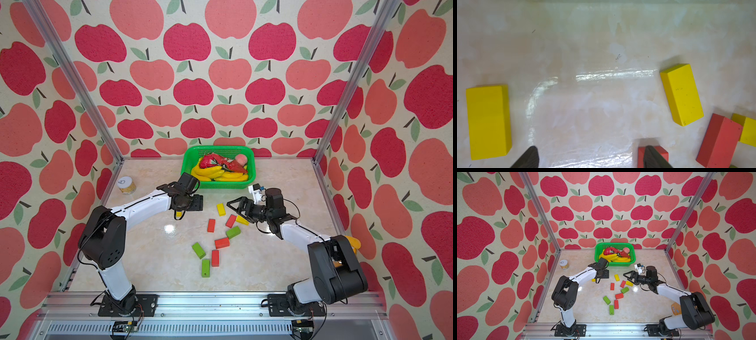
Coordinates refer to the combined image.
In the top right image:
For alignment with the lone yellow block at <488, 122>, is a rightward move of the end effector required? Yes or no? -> No.
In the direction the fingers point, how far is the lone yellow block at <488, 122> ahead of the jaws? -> Roughly 1.4 inches.
